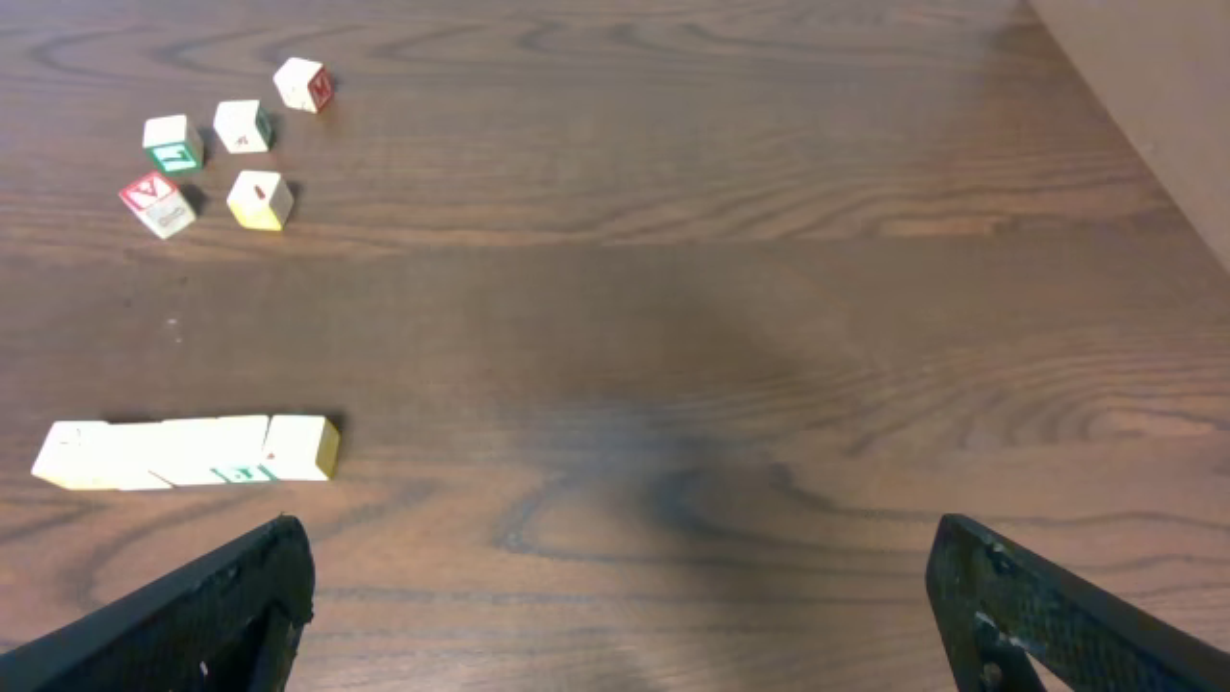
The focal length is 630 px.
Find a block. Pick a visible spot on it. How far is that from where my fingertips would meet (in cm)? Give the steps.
Where the fingertips would meet: at (607, 572), depth ≈ 9.5 cm
Block: at (156, 200), depth ≈ 44.2 cm
Forward = object depth - fingertip depth = 44.2 - 9.5 = 34.7 cm
Right of the fingertips ≈ -32.4 cm
Down from the fingertips ≈ -13.7 cm
Straight-line distance = √(forward² + right² + down²) = √(34.7² + (-32.4)² + (-13.7)²) = 49.4 cm
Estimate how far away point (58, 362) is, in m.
0.41
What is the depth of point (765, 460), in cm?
39.7
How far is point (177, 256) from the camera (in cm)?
45.4
